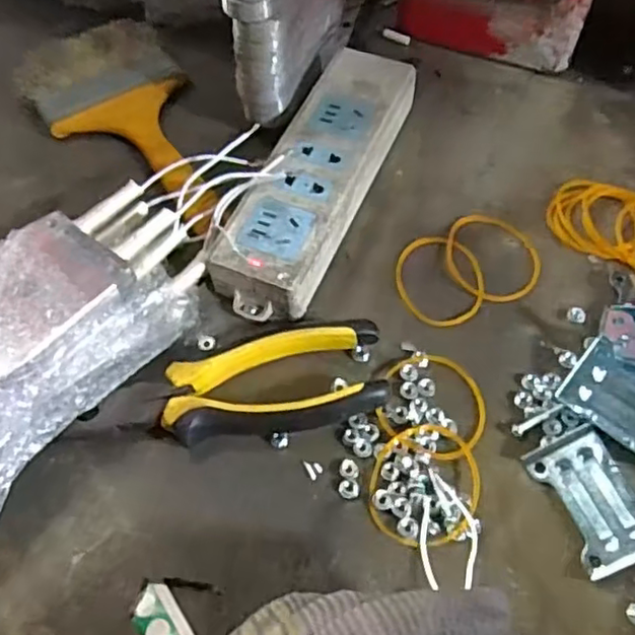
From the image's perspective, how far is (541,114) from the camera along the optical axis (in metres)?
0.425

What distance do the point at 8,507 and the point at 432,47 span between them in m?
0.389

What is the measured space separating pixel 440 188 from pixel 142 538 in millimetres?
253

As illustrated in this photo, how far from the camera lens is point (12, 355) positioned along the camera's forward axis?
0.267 m

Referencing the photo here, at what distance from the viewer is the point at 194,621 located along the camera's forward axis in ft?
0.895

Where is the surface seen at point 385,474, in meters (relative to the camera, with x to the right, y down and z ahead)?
(0.032, 0.073, 0.305)

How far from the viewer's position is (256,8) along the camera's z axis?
34.2cm

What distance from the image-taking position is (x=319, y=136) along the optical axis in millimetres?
376

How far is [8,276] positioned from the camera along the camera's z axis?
0.283 meters

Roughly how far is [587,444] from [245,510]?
0.529 ft

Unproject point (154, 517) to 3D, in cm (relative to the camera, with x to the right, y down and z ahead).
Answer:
(-7.3, 9.0, 29.4)

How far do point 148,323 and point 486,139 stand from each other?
24.2 centimetres

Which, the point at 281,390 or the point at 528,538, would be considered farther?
the point at 281,390

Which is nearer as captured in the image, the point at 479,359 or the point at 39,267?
the point at 39,267

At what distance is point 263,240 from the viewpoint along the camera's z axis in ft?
1.107

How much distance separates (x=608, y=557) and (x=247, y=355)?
185mm

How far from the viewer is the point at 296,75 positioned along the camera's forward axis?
400 mm

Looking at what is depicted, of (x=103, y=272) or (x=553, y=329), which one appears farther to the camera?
(x=553, y=329)

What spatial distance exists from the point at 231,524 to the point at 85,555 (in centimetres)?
6.4

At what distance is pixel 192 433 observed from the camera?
300mm

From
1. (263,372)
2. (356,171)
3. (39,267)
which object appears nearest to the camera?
(39,267)

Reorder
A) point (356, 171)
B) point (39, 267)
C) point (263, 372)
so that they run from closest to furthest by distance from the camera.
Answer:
point (39, 267)
point (263, 372)
point (356, 171)

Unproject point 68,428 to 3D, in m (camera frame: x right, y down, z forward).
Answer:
(-0.118, 0.053, 0.309)
